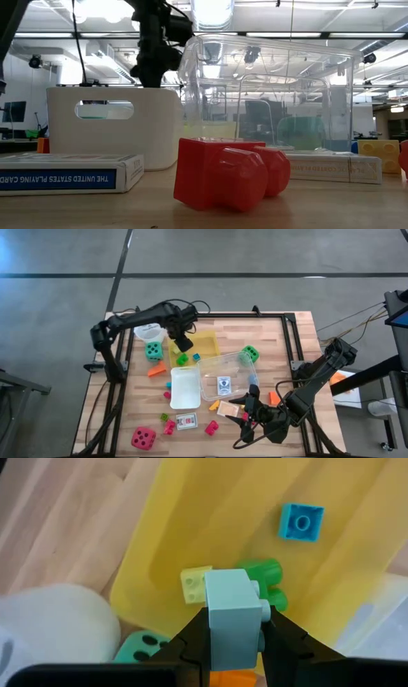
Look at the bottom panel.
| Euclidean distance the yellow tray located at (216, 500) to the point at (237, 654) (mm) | 171 |
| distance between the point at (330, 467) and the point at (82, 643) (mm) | 272 |
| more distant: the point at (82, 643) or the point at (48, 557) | point at (48, 557) |
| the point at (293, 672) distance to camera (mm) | 61 |
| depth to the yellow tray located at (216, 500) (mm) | 223 |
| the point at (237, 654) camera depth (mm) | 89 |
